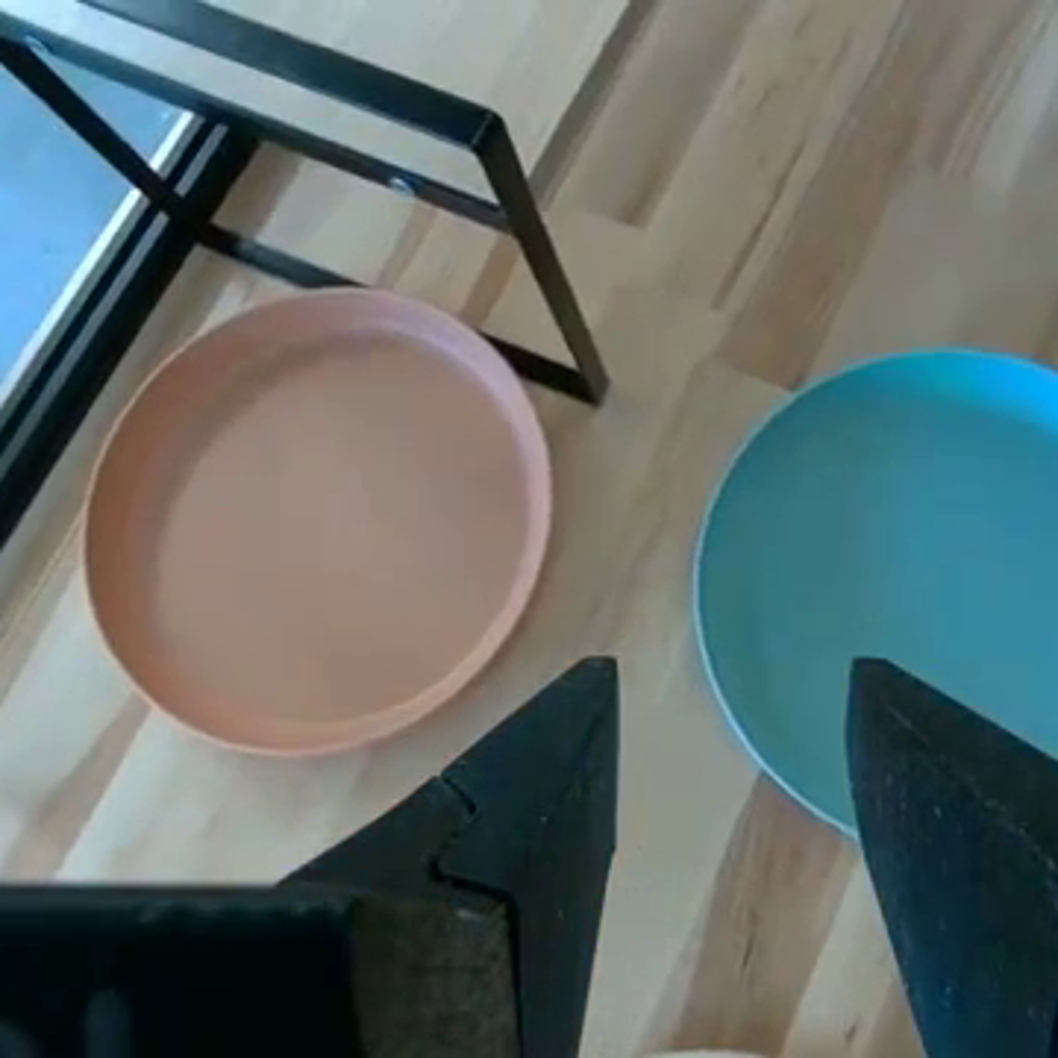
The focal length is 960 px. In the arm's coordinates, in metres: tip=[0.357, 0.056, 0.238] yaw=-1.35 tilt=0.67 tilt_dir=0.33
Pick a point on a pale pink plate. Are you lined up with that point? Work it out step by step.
Pale pink plate: at (315, 518)
Where the gripper would land if lowered straight down: (749, 805)
Gap right in the image ≈ -0.171 m
Gap up in the image ≈ 0.113 m
Image right, in the arm's axes = (cos(yaw), sin(yaw)) = (cos(-1.35), sin(-1.35)) = (0.219, -0.976)
Image up, in the arm's axes = (-sin(yaw), cos(yaw)) = (0.976, 0.219)
Move = gap right × image right + gap up × image up = -0.171 × (0.219, -0.976) + 0.113 × (0.976, 0.219) = (0.073, 0.192) m
Target = tip + move = (0.357, 0.056) + (0.073, 0.192) = (0.430, 0.248) m
Distance to move = √(0.073² + 0.192²) = 0.205 m
Lined up (within 0.02 m)? 0.205 ≥ 0.02, so no
